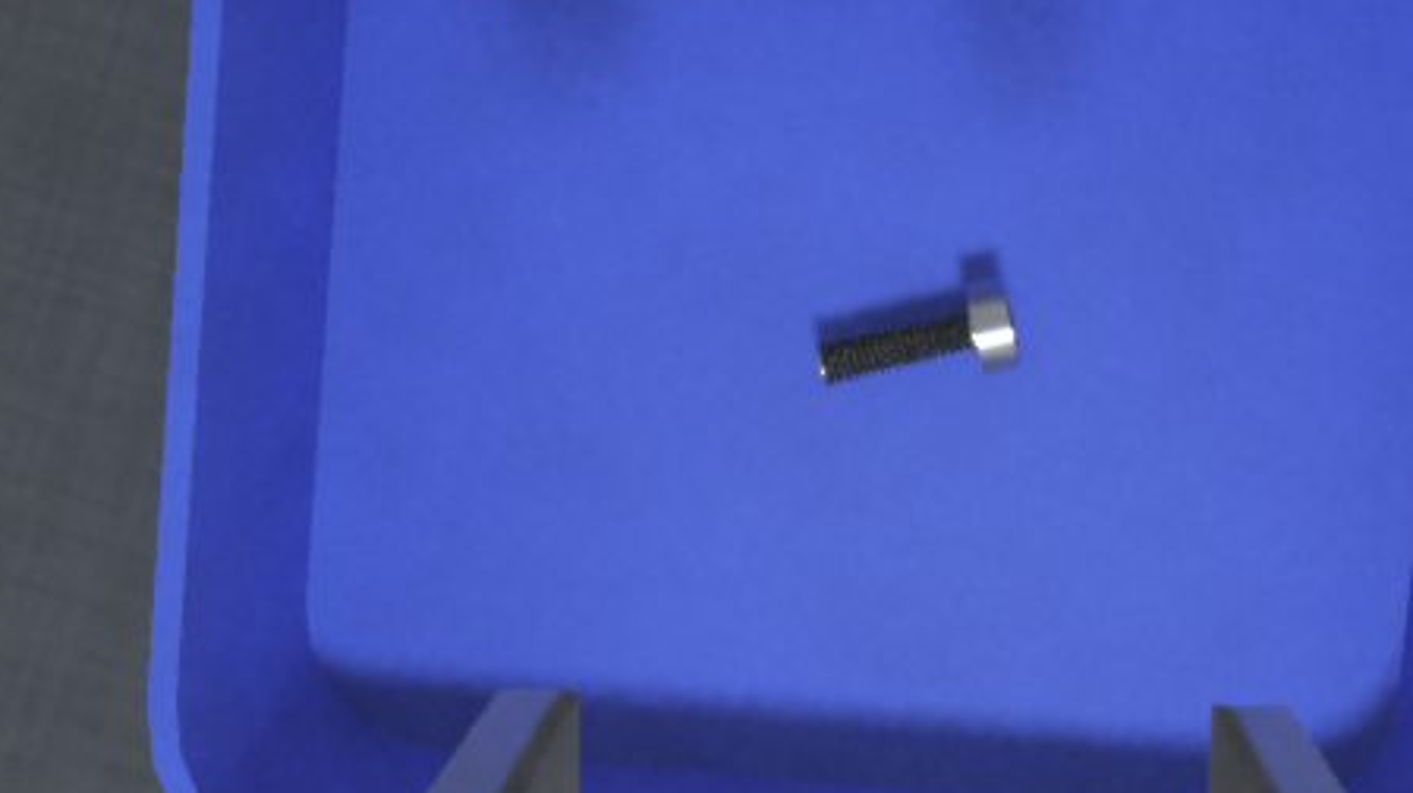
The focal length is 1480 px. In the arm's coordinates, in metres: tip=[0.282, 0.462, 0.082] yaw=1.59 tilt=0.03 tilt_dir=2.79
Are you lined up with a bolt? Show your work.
Bolt: at (933, 338)
Spot straight below the gripper: (893, 429)
Offset right in the picture ≈ 0.007 m
Offset up in the picture ≈ 0.021 m
Picture right, in the arm's axes = (cos(yaw), sin(yaw)) = (cos(1.59), sin(1.59)) = (-0.019, 1.000)
Picture up, in the arm's axes = (-sin(yaw), cos(yaw)) = (-1.000, -0.019)
Move = offset right × picture right + offset up × picture up = 0.007 × (-0.019, 1.000) + 0.021 × (-1.000, -0.019) = (-0.021, 0.007) m
Target = tip + move = (0.282, 0.462) + (-0.021, 0.007) = (0.261, 0.469) m
Distance to move = √((-0.021)² + 0.007²) = 0.022 m
Lined up (within 0.02 m)? 0.022 ≥ 0.02, so no
